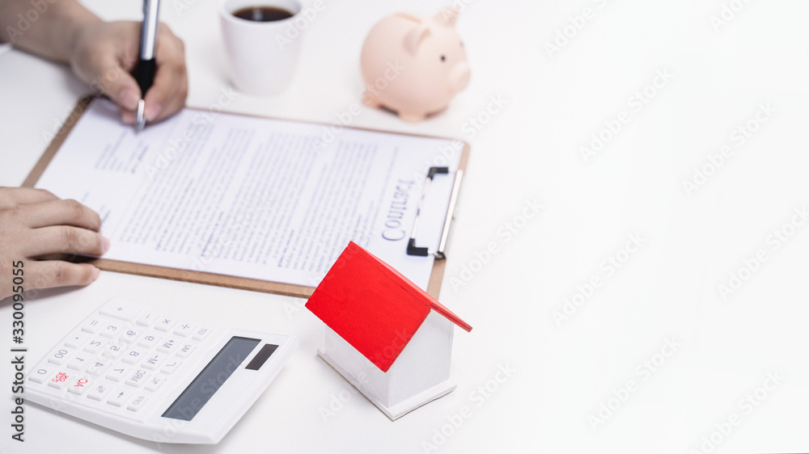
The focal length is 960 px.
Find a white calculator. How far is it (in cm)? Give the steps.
Pixel: (156, 374)
Endpoints: (30, 374), (275, 374)
Size in pixels = 275 - 30 = 245 px
True size ~ 13.5 cm
Depth = focal length * true size / size in pixels = 960 * 13.5 / 245 = 52.9 cm
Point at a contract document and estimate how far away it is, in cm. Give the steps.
Pixel: (252, 192)
Endpoints: (39, 179), (446, 205)
Size in pixels = sqrt((446 - 39)**2 + (205 - 179)**2) = 408 px
True size ~ 28.3 cm
Depth = focal length * true size / size in pixels = 960 * 28.3 / 408 = 66.6 cm
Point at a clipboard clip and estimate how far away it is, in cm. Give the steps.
Pixel: (446, 220)
Endpoints: (423, 256), (448, 167)
Size in pixels = sqrt((448 - 423)**2 + (256 - 167)**2) = 92 px
True size ~ 6.0 cm
Depth = focal length * true size / size in pixels = 960 * 6.0 / 92 = 62.6 cm
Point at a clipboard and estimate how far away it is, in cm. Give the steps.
Pixel: (230, 279)
Endpoints: (23, 185), (443, 246)
Size in pixels = sqrt((443 - 23)**2 + (246 - 185)**2) = 424 px
True size ~ 26.8 cm
Depth = focal length * true size / size in pixels = 960 * 26.8 / 424 = 60.7 cm
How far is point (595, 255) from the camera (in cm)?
61.8
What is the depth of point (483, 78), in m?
0.79
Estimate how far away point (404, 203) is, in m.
0.66
